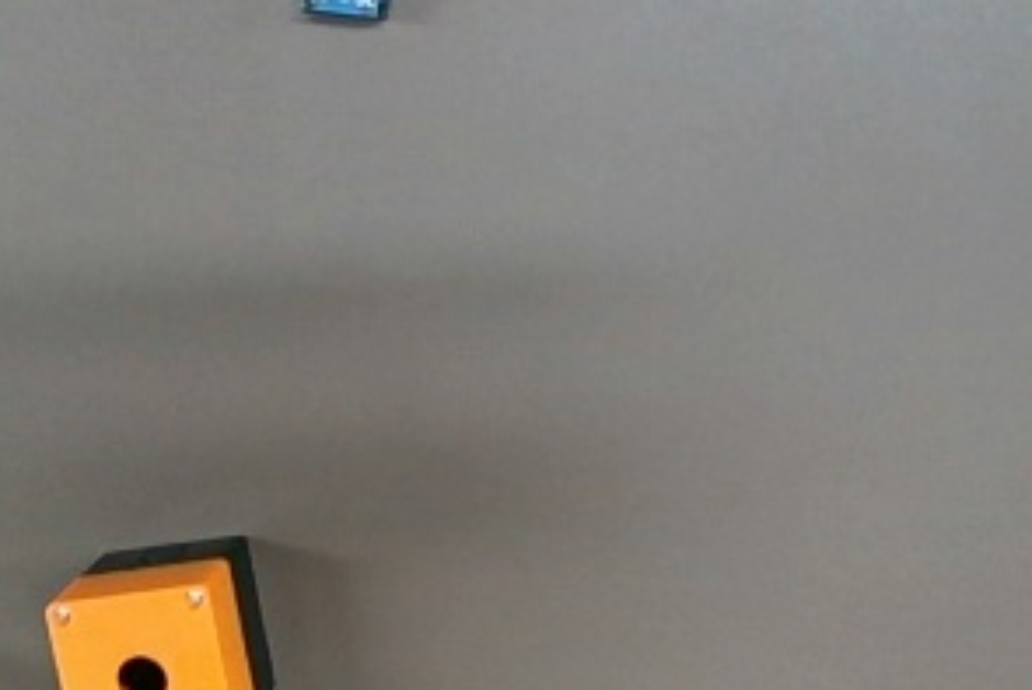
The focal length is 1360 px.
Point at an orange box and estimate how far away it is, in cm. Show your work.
Pixel: (159, 632)
Endpoints: (56, 670), (267, 642)
Size in the image = √((267 - 56)² + (670 - 642)²) = 213 px
Physical size ≈ 9.2 cm
Depth = focal length × physical size / size in the image = 1360 × 9.2 / 213 = 58.7 cm
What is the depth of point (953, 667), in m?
0.63
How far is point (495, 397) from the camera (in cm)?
62.4
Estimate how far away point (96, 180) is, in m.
0.61
